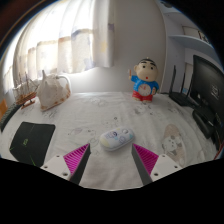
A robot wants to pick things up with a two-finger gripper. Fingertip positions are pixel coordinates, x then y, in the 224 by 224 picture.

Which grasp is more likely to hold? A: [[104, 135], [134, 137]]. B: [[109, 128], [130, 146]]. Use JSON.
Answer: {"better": "B", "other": "finger_hits_object"}

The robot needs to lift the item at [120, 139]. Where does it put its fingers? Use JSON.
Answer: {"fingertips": [[108, 130], [128, 146]]}

